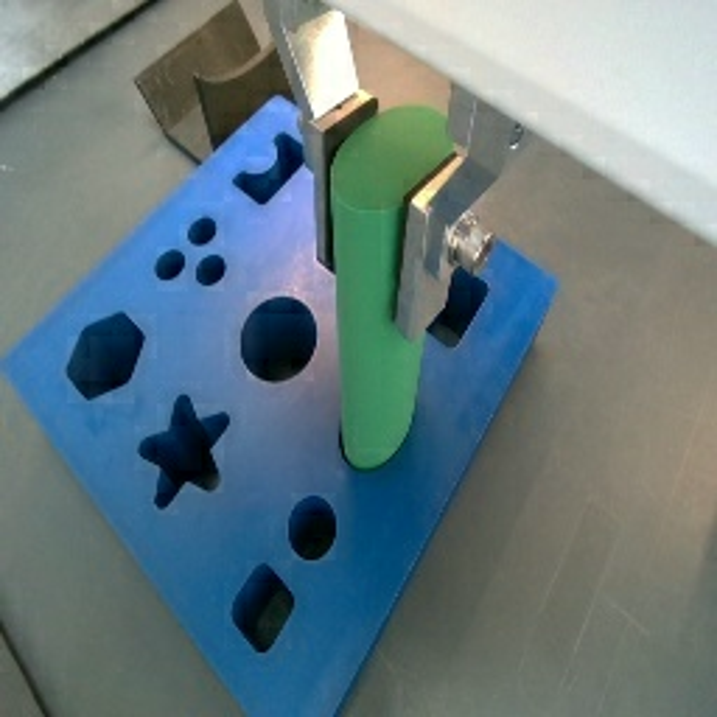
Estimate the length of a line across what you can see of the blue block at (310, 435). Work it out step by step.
True size: about 23.0 cm
Opposite edges: (81, 286), (438, 518)
Apparent size = sqrt((438 - 81)^2 + (518 - 286)^2) = 426 px
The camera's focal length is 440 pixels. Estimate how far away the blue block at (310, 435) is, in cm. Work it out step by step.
Distance from the camera = focal length * true size / apparent size = 440 * 23.0 / 426 = 23.8 cm
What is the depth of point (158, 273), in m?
0.272
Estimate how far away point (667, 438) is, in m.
0.272
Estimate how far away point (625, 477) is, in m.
0.263
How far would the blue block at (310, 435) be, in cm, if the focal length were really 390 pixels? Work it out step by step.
Distance from the camera = focal length * true size / apparent size = 390 * 23.0 / 426 = 21.1 cm
